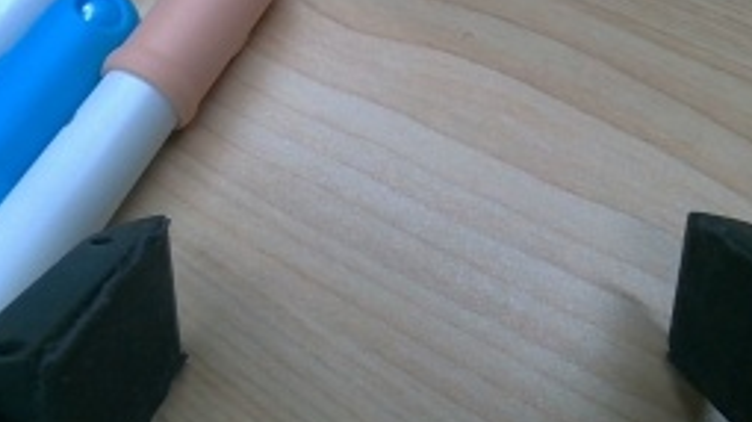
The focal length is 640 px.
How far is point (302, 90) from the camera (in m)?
0.124
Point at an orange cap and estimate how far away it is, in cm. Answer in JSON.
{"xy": [190, 33], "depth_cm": 11.2}
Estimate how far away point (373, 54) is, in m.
0.129
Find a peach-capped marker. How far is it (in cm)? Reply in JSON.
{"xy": [166, 66], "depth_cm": 10.8}
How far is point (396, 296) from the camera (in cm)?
10.4
